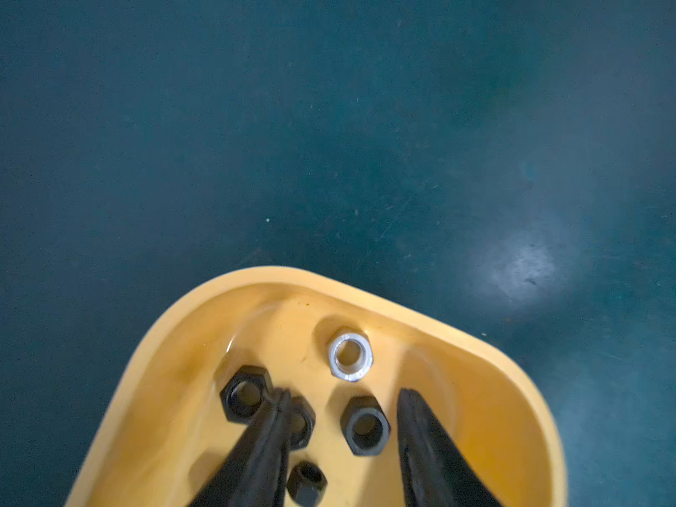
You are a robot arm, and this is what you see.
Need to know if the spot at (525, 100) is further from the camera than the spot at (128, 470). yes
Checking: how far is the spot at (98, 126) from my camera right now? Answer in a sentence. The camera's distance to the spot at (98, 126) comes out to 16.1 centimeters.
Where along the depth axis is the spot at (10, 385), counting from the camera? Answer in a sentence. The distance between the lens and the spot at (10, 385) is 15.0 centimeters.
